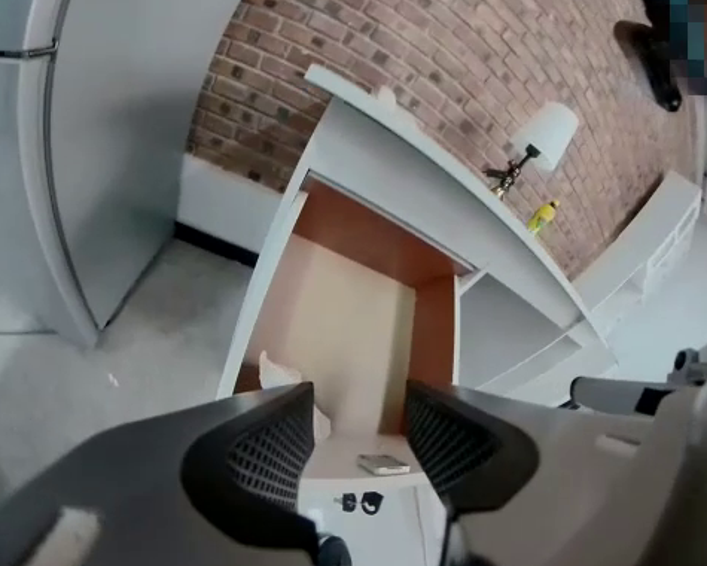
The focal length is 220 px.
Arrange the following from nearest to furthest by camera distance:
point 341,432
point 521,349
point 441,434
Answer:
point 441,434 → point 341,432 → point 521,349

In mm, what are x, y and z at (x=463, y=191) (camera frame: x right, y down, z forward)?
(132, -110, 240)

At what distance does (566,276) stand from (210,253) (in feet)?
6.965

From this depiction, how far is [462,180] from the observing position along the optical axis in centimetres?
17.8

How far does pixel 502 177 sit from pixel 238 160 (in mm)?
863

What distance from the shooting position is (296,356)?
29.8 centimetres

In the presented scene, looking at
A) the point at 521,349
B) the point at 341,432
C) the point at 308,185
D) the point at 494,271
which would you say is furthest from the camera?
the point at 521,349

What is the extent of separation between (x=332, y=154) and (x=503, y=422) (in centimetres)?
25.0

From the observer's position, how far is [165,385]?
1.967 ft

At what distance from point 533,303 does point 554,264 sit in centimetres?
20.9

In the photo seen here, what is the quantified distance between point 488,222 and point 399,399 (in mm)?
309

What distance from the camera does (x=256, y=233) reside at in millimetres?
851

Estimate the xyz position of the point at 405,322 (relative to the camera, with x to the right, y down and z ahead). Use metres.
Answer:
(0.095, 0.073, 0.404)

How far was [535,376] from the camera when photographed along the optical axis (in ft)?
2.562

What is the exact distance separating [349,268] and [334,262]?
0.029 m

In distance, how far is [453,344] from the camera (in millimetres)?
316

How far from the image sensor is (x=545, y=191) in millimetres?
786

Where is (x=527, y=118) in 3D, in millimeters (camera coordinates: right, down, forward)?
(639, -605, 578)

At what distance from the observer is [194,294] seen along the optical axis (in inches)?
30.01

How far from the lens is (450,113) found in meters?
0.594

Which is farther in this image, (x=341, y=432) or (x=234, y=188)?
(x=234, y=188)

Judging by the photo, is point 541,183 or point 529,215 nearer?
point 541,183

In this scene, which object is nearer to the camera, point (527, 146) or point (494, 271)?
point (494, 271)
